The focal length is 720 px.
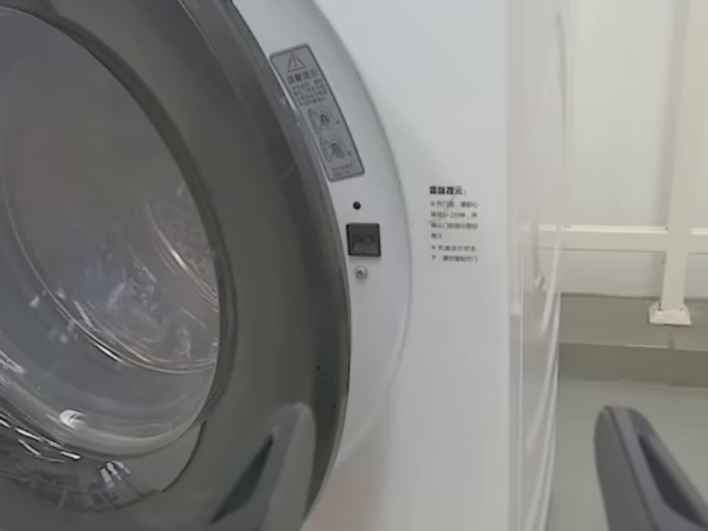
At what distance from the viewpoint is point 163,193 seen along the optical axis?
1.611 ft

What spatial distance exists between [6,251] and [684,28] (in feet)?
3.381

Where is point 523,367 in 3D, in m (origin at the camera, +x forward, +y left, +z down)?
(0.489, -0.117, 0.073)

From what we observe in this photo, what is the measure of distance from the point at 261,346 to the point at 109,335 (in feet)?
0.652

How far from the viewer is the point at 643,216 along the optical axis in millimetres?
1216

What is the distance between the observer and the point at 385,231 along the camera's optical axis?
0.435 m

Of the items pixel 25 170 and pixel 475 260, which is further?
pixel 25 170

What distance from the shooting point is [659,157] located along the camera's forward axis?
46.58 inches

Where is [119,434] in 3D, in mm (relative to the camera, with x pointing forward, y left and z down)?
(538, 176, 127)

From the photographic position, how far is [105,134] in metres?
0.491

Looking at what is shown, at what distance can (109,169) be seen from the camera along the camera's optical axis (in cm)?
50.5

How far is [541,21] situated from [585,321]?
80.1cm

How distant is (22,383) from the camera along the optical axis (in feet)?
1.842

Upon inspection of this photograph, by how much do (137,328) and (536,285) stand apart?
12.03 inches

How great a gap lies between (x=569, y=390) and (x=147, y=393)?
0.727m

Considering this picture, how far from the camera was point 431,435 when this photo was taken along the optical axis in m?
0.454

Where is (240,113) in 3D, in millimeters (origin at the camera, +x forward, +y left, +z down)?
(377, 59, -77)

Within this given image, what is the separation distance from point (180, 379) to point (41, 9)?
261 millimetres

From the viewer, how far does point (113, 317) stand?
0.562 metres

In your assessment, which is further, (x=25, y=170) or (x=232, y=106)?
(x=25, y=170)
